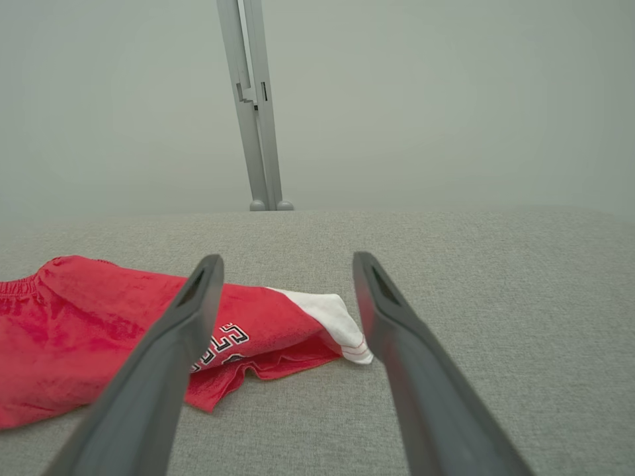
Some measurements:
Q: How far is the spot at column 372, row 377 away from the spot at column 90, row 225 (meters)? Use a full sentence.
A: Taking depth into account, the spot at column 372, row 377 and the spot at column 90, row 225 are 0.459 m apart.
Q: How far into the scene is the spot at column 98, row 295, counting from the camera (meters)? Use a full sentence.
A: The camera is separated from the spot at column 98, row 295 by 0.246 m.
Q: Say how far the spot at column 485, row 383 is from the spot at column 139, row 153. Report lengths in meters. Use a full sentence.
A: The vector from the spot at column 485, row 383 to the spot at column 139, row 153 has a length of 0.788 m.
Q: What's the camera depth reading for the spot at column 485, row 383 (meters)? Use a full sentence.
A: From the viewpoint of this photo, the spot at column 485, row 383 is 0.236 m away.
Q: Does the spot at column 139, row 153 lie beyond 0.4 m of the camera?
A: yes
